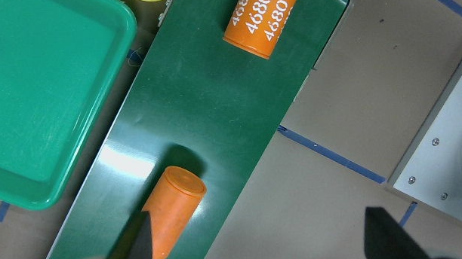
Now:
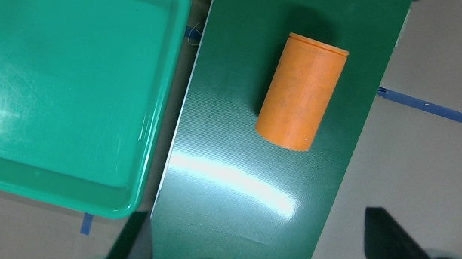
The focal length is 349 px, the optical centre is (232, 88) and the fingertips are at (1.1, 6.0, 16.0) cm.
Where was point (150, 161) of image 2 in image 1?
[76, 161]
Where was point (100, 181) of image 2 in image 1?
[22, 173]
